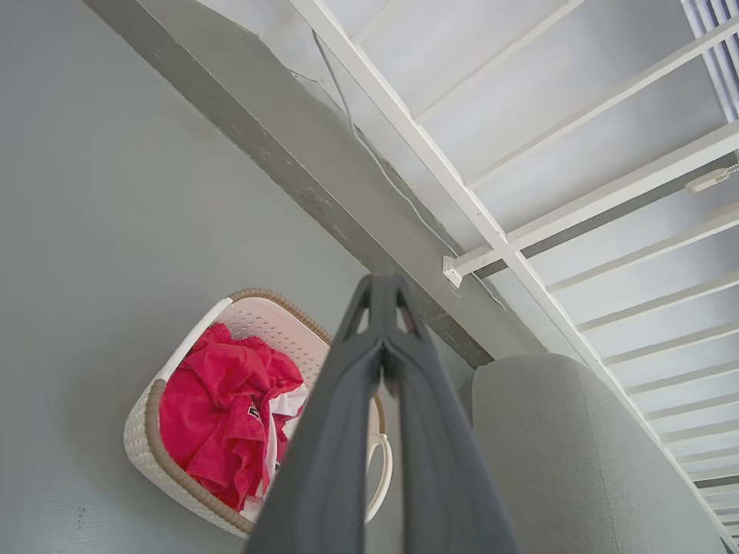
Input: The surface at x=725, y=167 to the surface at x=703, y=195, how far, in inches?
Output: 7.8 in or so.
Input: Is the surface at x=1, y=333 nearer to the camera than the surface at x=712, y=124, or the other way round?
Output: The surface at x=1, y=333, it seems.
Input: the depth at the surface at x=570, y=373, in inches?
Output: The camera is 28.0 in from the surface at x=570, y=373.
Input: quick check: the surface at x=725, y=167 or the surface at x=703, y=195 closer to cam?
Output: That would be the surface at x=725, y=167.
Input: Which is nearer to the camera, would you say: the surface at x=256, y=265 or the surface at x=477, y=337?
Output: The nearer one is the surface at x=256, y=265.
